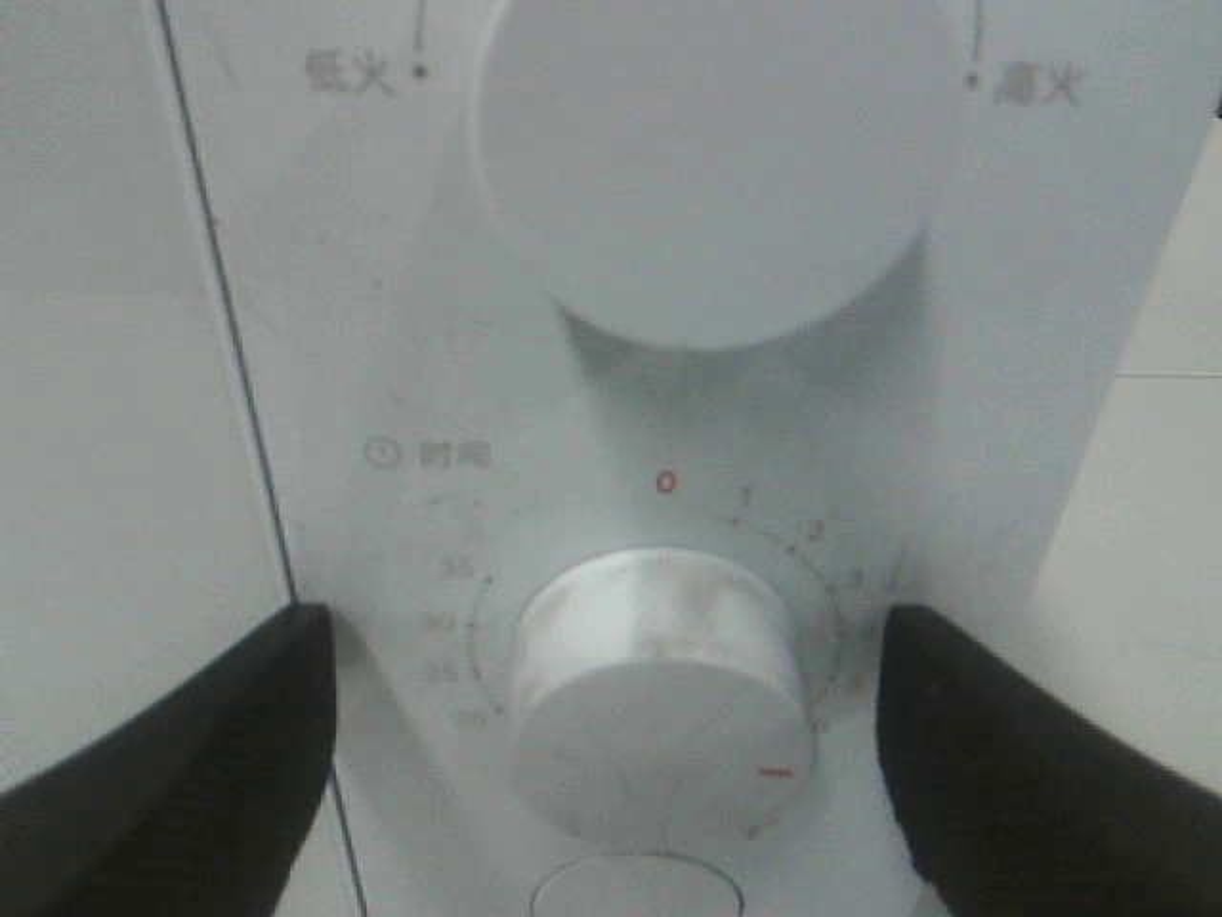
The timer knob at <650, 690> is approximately 3.4 cm in width.
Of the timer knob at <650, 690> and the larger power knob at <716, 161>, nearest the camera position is the larger power knob.
